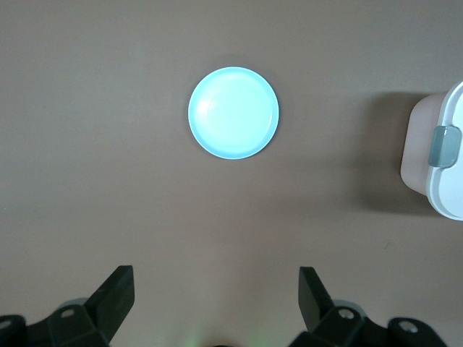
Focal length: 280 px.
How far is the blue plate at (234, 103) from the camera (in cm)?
56.6
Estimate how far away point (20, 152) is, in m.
0.621
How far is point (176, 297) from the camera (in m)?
0.672
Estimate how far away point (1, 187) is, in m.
0.636
